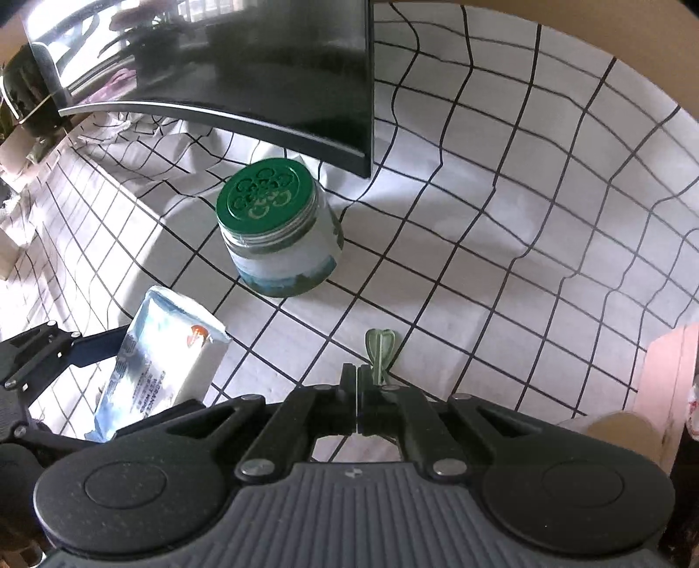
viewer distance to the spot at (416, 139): 232 mm
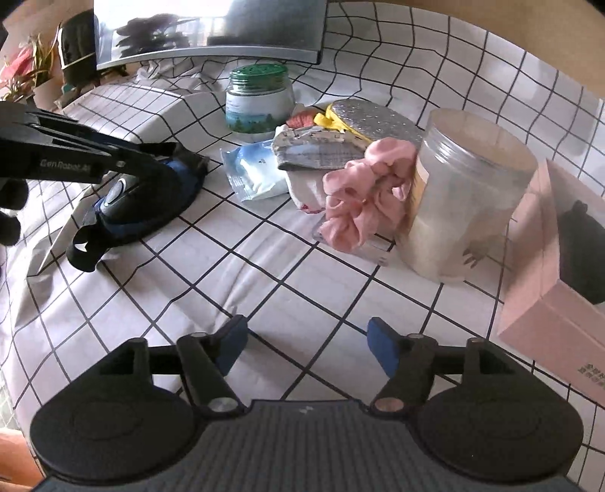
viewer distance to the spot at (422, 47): 269 mm
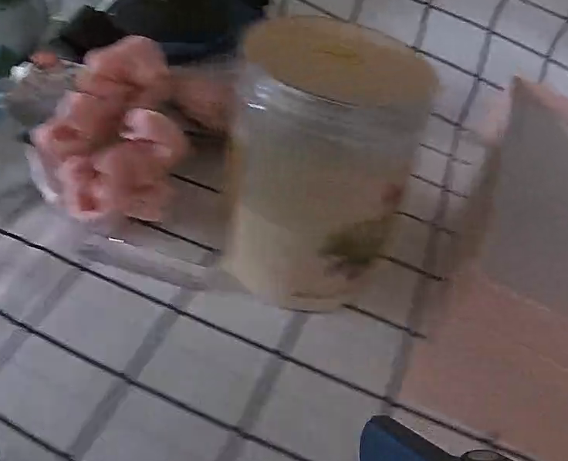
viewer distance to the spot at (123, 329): 219 mm
